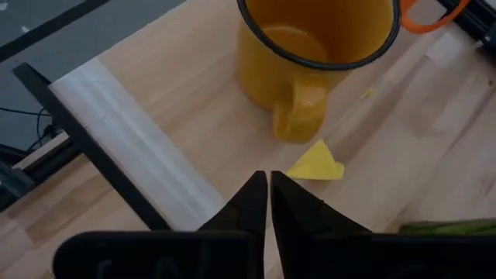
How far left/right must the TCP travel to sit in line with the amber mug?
Just about 51 mm to the right.
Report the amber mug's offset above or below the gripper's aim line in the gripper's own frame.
Roughly 67 mm up.
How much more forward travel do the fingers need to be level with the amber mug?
Estimated 185 mm.
